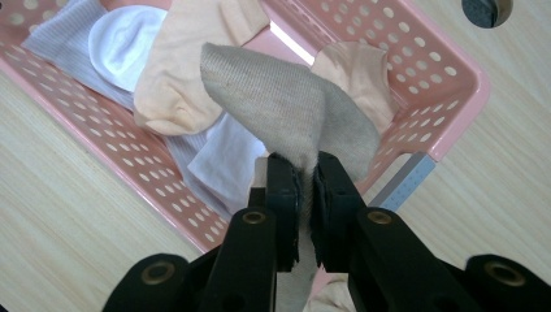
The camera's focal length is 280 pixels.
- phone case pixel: not visible
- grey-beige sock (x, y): [286, 108]
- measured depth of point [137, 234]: 10.2 inches
